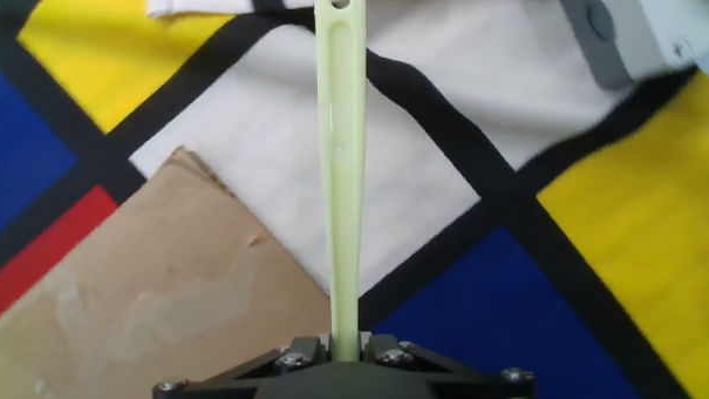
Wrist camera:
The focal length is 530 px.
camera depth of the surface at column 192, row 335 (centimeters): 33.4
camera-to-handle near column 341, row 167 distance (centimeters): 14.3
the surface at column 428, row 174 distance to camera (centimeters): 32.8
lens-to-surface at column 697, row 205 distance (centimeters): 32.4
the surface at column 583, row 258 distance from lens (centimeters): 33.0
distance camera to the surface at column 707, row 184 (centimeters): 32.1
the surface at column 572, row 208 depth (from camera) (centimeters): 32.7
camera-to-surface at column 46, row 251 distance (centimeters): 33.6
